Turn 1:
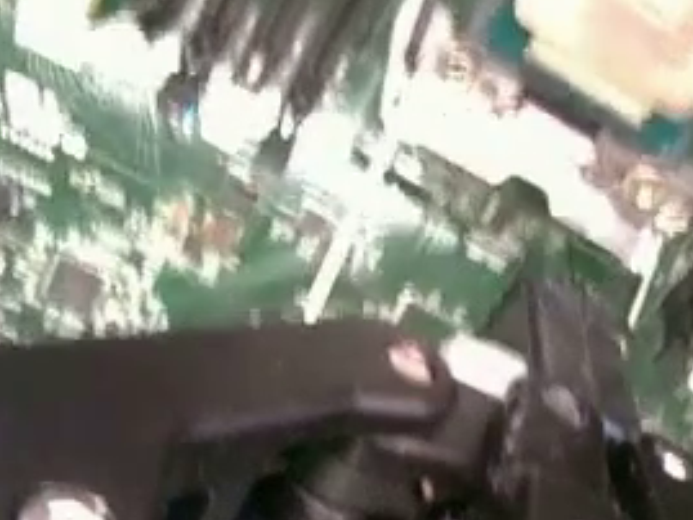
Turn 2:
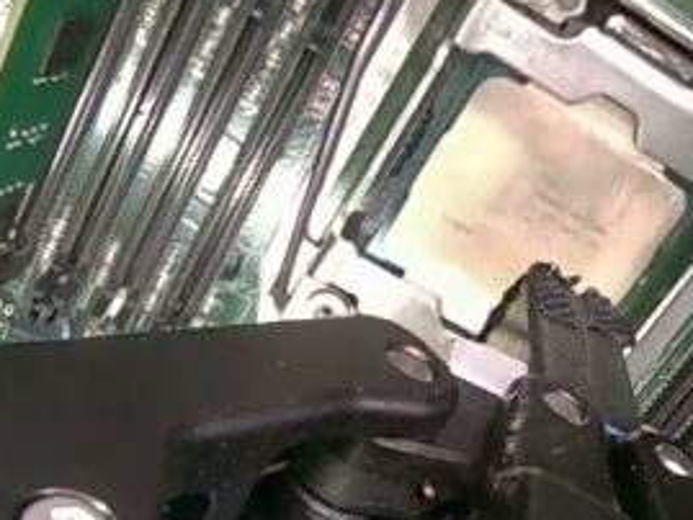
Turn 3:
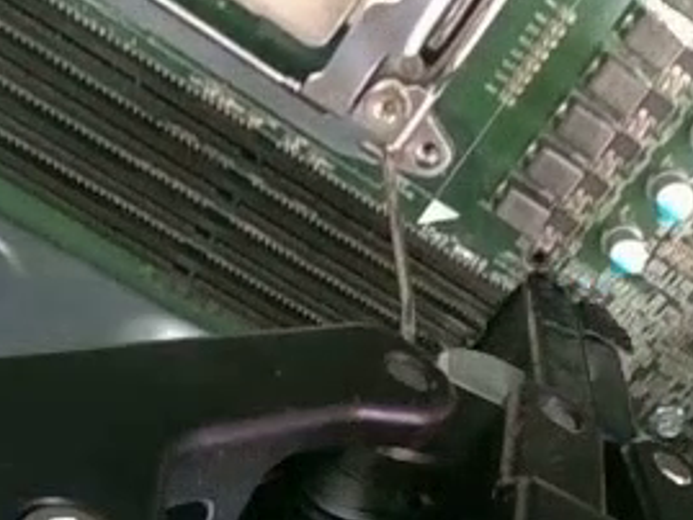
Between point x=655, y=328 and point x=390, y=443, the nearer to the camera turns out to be point x=390, y=443.
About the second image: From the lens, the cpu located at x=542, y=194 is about 17.7 cm away.
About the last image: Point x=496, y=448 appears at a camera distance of 11.1 cm.
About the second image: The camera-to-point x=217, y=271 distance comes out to 19.6 cm.
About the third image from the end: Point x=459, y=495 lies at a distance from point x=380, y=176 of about 12.2 cm.
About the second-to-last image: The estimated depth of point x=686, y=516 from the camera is 10.8 cm.
